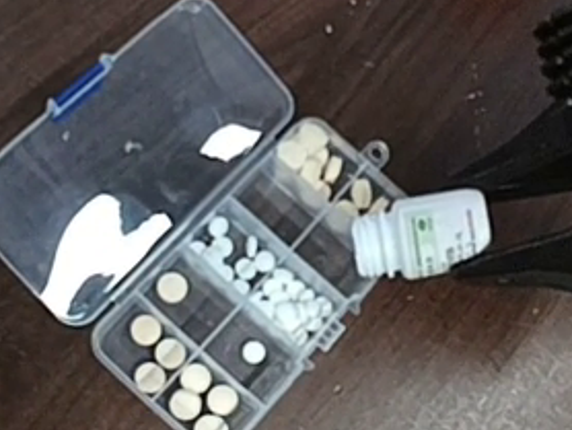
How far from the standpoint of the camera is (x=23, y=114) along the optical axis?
270mm

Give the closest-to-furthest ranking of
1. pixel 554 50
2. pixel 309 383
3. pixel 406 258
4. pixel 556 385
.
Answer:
pixel 554 50, pixel 406 258, pixel 309 383, pixel 556 385

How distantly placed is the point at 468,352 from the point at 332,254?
0.236 ft

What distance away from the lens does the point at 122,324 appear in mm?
252

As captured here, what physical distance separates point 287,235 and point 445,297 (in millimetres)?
73

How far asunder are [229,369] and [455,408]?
0.311ft

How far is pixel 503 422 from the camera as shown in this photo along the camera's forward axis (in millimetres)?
275

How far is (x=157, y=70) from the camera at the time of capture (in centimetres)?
27.2

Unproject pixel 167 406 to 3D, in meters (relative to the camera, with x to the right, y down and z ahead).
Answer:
(-0.043, 0.071, 0.248)

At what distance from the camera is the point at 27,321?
0.25 m

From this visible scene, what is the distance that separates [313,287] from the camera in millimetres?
270

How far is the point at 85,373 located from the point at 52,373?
12 millimetres

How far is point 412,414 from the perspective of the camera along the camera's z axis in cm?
26.8

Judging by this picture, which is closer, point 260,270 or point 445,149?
point 260,270

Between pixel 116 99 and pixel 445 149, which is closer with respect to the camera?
pixel 116 99

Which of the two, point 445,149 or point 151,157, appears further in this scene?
point 445,149

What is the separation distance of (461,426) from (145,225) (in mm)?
152

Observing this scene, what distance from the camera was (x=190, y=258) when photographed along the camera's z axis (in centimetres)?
26.4

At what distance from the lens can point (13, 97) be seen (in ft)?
0.89

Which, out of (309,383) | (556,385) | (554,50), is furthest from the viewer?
(556,385)

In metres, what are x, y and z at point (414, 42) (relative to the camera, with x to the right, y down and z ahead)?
(0.063, -0.083, 0.324)

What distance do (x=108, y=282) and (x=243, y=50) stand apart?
0.11 metres

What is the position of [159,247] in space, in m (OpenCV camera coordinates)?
(-0.049, 0.013, 0.263)
